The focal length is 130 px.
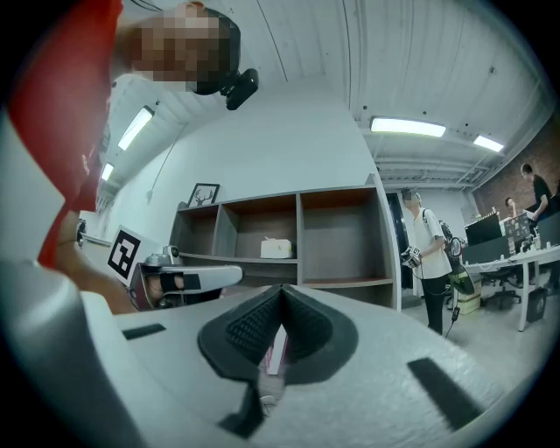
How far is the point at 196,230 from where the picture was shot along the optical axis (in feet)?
2.18

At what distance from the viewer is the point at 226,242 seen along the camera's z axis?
0.51m

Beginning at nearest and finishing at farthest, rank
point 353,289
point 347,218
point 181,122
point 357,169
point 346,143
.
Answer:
point 353,289 < point 347,218 < point 357,169 < point 346,143 < point 181,122

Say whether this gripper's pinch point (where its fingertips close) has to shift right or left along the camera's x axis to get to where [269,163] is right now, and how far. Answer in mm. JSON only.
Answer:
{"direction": "left", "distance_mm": 62}

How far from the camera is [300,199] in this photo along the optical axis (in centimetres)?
42.1

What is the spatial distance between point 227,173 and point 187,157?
702mm

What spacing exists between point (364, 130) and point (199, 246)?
2357 millimetres

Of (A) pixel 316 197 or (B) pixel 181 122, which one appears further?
(B) pixel 181 122

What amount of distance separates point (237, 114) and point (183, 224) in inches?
45.91

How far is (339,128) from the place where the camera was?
64.2cm

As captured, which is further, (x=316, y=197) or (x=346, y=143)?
(x=346, y=143)

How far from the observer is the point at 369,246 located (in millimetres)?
420

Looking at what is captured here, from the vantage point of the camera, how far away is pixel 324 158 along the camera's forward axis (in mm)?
599

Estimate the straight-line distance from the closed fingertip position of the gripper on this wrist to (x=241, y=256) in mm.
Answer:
487

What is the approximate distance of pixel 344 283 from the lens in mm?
302

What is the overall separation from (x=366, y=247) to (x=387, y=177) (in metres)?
3.25

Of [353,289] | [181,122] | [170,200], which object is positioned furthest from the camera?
[181,122]

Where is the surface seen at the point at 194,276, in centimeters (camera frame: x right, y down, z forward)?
(-9.9, 6.3, 12.8)

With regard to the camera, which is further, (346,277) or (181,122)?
(181,122)

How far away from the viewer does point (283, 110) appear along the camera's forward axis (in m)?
0.85

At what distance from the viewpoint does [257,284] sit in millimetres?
491

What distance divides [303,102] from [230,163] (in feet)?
2.49

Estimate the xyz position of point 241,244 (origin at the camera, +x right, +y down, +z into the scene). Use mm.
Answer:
(-177, 104, 569)

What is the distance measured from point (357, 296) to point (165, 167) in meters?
2.01

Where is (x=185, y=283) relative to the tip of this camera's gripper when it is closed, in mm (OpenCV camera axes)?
(-101, 17, 15)

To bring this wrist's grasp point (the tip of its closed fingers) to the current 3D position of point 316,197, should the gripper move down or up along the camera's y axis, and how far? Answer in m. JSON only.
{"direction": "up", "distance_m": 0.134}

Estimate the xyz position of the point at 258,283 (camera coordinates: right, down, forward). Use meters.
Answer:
(-0.091, 0.250, 0.491)
